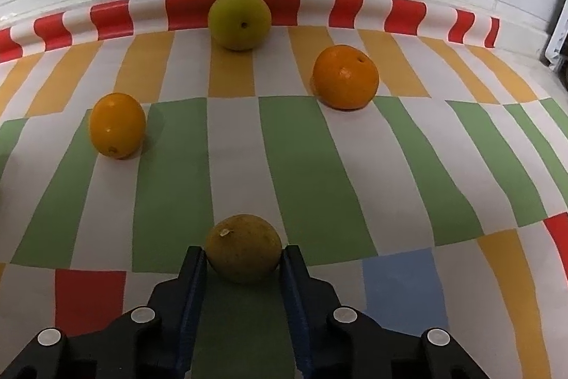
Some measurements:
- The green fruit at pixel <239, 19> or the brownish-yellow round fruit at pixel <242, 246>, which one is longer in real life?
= green fruit
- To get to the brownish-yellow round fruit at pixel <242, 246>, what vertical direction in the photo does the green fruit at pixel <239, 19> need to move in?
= down
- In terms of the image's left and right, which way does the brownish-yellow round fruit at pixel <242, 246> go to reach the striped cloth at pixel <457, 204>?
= right
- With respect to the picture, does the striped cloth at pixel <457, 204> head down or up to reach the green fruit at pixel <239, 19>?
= up
